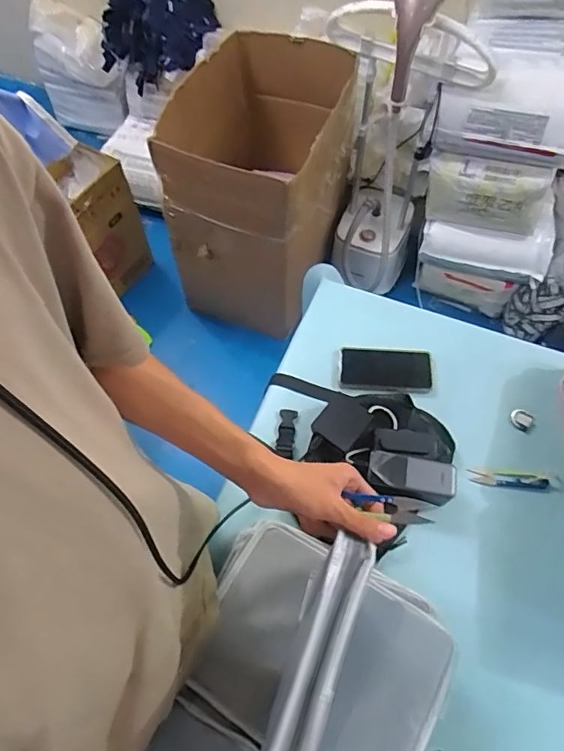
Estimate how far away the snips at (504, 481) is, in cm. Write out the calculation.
Edge pixels: (469, 476), (551, 484)
Actual size across the line of sight ≈ 13.1 cm
Size in pixels = sqrt((551 - 469)^2 + (484 - 476)^2) = 82 px
Focal length ≈ 500 px
Depth = focal length * actual size / size in pixels = 500 * 13.1 / 82 = 79.9 cm
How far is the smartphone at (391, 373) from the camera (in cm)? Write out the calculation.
Edge pixels: (340, 368), (432, 373)
Actual size across the line of sight ≈ 16.1 cm
Size in pixels = sqrt((432 - 340)^2 + (373 - 368)^2) = 92 px
Depth = focal length * actual size / size in pixels = 500 * 16.1 / 92 = 87.5 cm
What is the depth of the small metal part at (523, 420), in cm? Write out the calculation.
Edge pixels: (510, 413), (533, 427)
Actual size across the line of sight ≈ 4.5 cm
Size in pixels = sqrt((533 - 510)^2 + (427 - 413)^2) = 27 px
Depth = focal length * actual size / size in pixels = 500 * 4.5 / 27 = 83.3 cm
